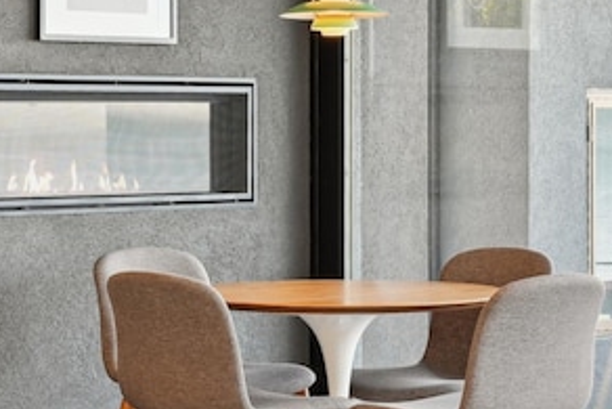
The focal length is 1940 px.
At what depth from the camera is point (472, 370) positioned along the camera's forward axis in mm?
4619

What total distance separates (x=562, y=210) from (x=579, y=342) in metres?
1.28

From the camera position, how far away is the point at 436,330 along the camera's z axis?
5.78 meters

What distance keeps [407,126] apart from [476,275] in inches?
32.5

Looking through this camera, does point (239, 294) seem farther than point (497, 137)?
No

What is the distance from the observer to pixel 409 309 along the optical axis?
4.90 meters

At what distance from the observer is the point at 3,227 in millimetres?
5880

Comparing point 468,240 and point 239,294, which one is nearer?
point 239,294

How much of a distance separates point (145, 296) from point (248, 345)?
6.14 feet

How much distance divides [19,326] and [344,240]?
126 centimetres

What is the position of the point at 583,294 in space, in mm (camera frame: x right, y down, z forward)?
(669, 217, 4728)

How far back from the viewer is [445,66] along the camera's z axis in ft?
20.9

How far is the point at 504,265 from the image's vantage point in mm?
5791

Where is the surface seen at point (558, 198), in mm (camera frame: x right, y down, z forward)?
(778, -20, 6029)

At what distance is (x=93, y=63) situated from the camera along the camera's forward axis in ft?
19.9

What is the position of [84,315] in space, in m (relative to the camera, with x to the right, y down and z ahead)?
(-0.70, 0.35, 6.11)

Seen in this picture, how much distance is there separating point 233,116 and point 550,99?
3.62 ft

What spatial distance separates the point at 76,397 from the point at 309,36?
1512 mm

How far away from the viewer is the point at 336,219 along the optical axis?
6.67 m

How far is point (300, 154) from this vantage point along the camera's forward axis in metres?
6.71
